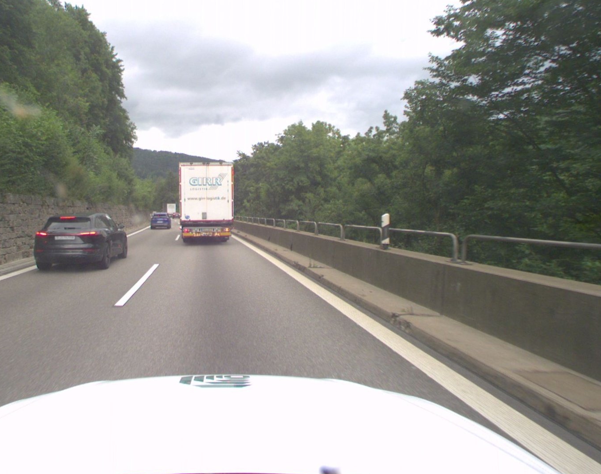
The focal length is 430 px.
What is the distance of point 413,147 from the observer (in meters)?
17.0

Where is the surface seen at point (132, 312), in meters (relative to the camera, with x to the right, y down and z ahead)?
(-2.69, 1.19, 6.51)

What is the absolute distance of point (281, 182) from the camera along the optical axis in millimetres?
39995

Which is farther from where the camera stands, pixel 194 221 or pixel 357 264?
pixel 194 221

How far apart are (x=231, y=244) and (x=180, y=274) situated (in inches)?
423

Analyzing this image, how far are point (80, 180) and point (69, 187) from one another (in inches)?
82.2

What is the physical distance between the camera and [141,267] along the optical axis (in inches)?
465

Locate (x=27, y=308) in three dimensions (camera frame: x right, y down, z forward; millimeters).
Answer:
(-4434, 1185, 6292)

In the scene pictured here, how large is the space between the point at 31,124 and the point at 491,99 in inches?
618

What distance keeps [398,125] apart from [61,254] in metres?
18.8

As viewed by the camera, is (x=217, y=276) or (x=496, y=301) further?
(x=217, y=276)

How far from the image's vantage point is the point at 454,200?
1618cm

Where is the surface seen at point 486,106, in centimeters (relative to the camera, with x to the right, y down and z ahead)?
(600, -438, 1597)

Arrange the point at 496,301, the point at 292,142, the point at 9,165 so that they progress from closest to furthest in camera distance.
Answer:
the point at 496,301
the point at 9,165
the point at 292,142

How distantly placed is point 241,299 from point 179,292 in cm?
145

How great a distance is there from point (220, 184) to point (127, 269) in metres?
8.58

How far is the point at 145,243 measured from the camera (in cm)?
2149

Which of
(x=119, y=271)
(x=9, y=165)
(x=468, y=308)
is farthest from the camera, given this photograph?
(x=9, y=165)

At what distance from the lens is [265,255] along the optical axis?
1555 centimetres

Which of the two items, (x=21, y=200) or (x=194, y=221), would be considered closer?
(x=21, y=200)

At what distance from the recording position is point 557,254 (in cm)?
1457

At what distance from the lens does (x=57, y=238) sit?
9460 mm

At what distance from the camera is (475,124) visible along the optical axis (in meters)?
16.3
